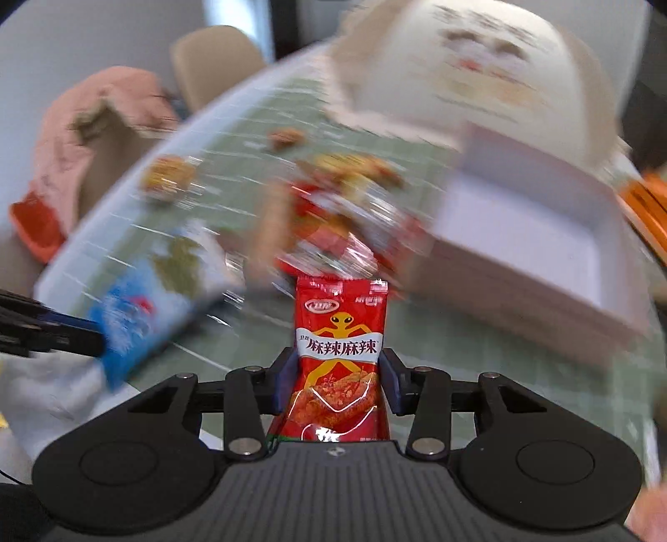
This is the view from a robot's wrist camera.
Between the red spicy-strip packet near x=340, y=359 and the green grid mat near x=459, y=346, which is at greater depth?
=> The green grid mat is farther.
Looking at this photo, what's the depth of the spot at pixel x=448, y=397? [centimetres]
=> Looks like 7.6 centimetres.
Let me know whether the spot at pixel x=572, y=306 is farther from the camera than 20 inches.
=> no
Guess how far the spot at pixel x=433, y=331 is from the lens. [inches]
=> Its depth is about 8.9 inches.
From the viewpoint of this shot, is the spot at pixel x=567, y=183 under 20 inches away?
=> yes
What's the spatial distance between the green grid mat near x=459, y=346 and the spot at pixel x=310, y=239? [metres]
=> Roughly 0.144 metres.
